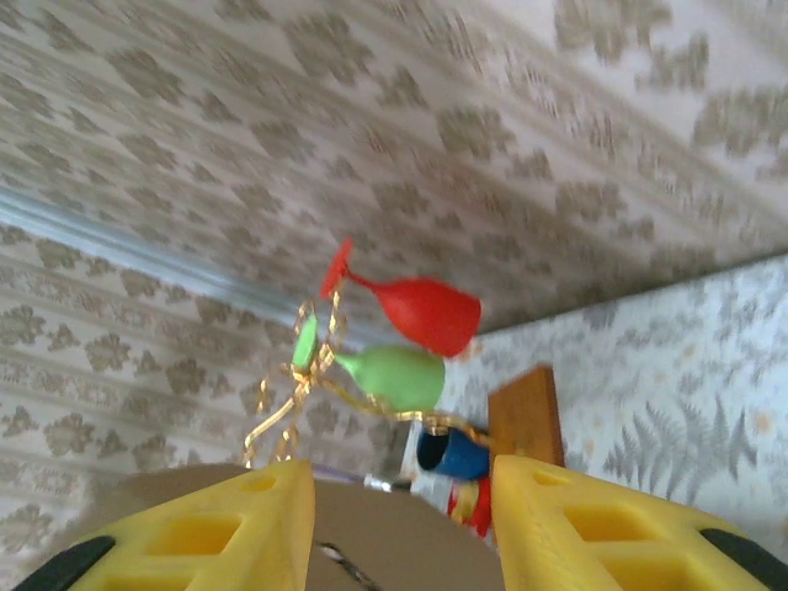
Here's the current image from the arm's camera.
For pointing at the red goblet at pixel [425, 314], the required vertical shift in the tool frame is down.
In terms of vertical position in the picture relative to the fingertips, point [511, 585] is further down.
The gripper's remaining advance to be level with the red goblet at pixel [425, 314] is 40.2 centimeters.
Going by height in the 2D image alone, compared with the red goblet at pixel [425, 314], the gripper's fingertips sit lower.
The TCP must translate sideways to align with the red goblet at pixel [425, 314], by 3.2 centimeters right.
